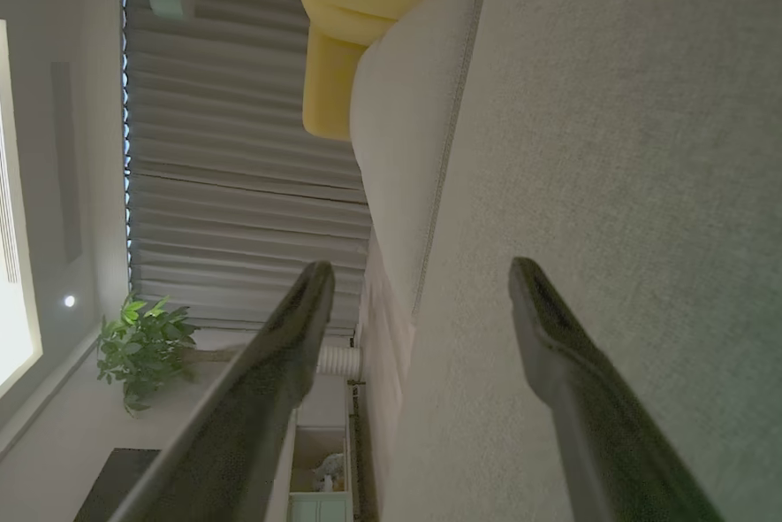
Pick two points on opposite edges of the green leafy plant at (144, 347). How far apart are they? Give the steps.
Physical span ≈ 76.0 cm
Opposite edges: (106, 381), (187, 310)
Span in the image = sqrt((187 - 106)^2 + (381 - 310)^2) = 108 px
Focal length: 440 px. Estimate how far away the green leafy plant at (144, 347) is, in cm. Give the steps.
Distance = focal length * physical span / span in the image = 440 * 76.0 / 108 = 309.6 cm
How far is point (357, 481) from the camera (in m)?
3.012
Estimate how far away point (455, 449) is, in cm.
28.5
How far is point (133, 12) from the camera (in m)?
3.108
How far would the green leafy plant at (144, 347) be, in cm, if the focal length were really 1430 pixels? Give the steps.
Distance = focal length * physical span / span in the image = 1430 * 76.0 / 108 = 1006.3 cm
